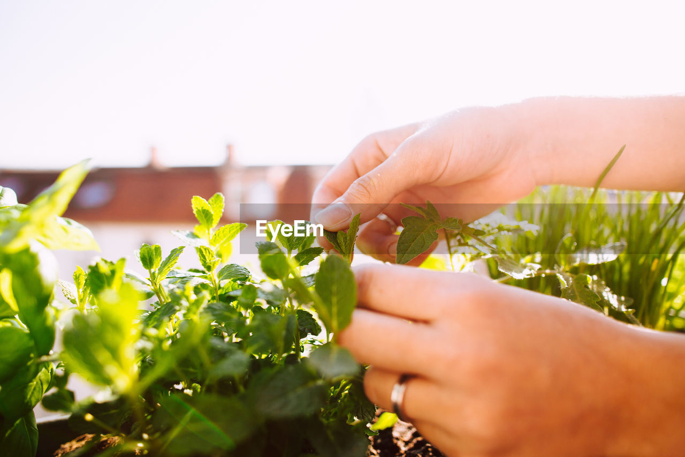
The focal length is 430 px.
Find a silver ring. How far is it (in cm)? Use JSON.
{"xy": [399, 396], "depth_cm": 21.0}
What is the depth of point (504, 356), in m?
0.20
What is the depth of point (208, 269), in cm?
24.5
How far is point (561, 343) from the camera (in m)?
0.21
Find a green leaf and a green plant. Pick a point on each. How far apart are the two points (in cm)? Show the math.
Green leaf: at (106, 339), depth ~ 15.5 cm
Green plant: at (218, 350), depth ~ 17.9 cm
Difference across the image ~ 3.5 cm
Depth difference = 17.9 - 15.5 = 2.4 cm
Total distance = sqrt(difference across the image**2 + depth difference**2) = sqrt(3.5**2 + 2.4**2) = 4.2 cm
